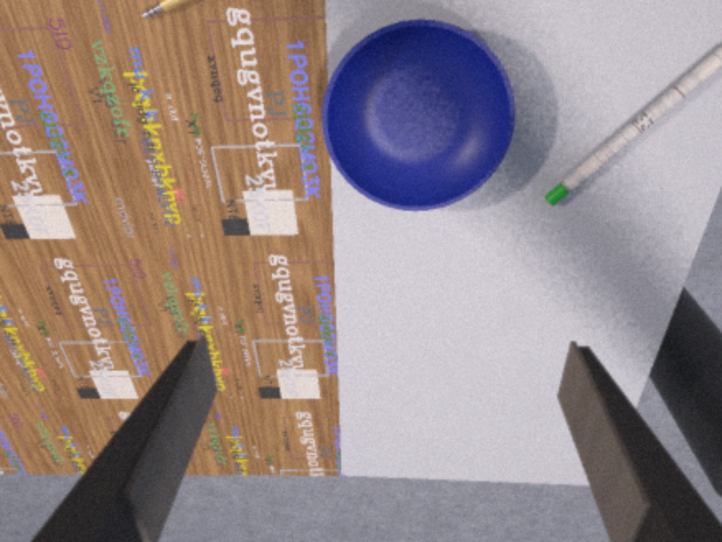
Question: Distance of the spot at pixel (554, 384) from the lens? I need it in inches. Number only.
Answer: 16.9

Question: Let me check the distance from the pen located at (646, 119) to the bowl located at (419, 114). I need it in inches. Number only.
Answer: 5.3

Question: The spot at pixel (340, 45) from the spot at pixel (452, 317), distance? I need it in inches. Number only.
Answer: 8.3

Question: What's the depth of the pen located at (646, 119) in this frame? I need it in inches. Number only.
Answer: 11.9

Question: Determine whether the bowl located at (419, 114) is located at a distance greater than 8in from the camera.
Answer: Yes.

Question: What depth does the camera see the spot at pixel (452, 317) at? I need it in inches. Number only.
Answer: 15.7

